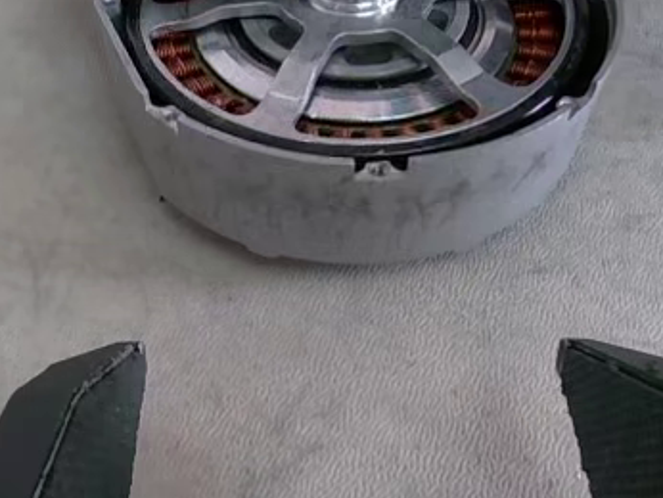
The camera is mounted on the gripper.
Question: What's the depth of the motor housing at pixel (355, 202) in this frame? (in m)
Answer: about 0.115 m

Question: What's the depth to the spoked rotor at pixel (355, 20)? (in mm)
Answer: about 134 mm

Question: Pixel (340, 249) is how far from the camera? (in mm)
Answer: about 122 mm

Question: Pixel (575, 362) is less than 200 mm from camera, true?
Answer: yes

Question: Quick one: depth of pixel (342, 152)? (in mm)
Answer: about 114 mm

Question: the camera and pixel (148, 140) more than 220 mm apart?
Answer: no

